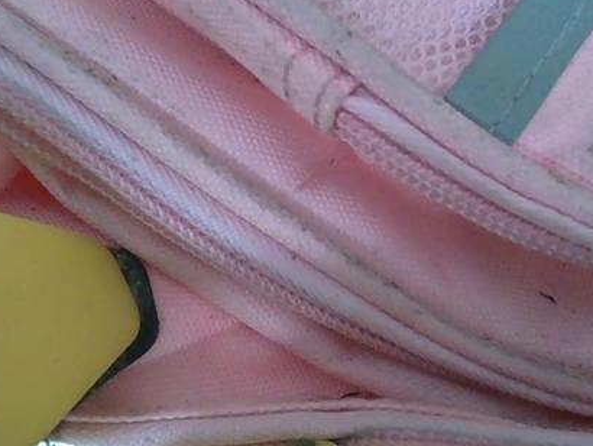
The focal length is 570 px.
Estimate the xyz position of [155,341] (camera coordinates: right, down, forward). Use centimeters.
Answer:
(-2.0, 1.7, 8.2)

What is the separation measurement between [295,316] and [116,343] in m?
0.02

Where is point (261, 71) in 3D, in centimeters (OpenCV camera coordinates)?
(-0.4, -1.9, 7.1)

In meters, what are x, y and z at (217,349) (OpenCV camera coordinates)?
(-0.012, 0.019, 0.085)

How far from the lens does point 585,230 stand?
0.07 metres

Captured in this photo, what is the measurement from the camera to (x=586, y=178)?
6.9 centimetres

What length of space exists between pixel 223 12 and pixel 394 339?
0.157 feet

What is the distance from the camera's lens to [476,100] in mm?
69

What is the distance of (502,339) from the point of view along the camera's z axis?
7.5 centimetres

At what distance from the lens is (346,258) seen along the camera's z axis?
76 millimetres

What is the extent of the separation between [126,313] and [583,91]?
66 mm

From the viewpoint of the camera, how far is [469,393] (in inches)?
3.17

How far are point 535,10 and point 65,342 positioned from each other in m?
0.07

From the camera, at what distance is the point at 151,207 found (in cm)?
7.7

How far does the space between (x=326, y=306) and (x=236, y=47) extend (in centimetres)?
3.6

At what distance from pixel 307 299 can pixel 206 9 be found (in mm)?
39

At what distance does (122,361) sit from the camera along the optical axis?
0.08 m

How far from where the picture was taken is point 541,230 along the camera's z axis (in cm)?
7.0
